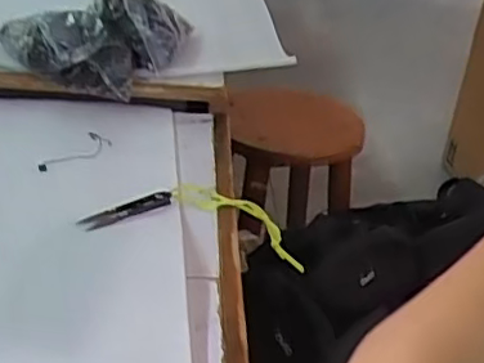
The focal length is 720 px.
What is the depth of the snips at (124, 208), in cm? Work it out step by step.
Edges: (79, 226), (173, 194)
True size ≈ 8.8 cm
Size in the image = sqrt((173 - 79)^2 + (226 - 194)^2) = 99 px
Depth = focal length * true size / size in the image = 720 * 8.8 / 99 = 64.0 cm
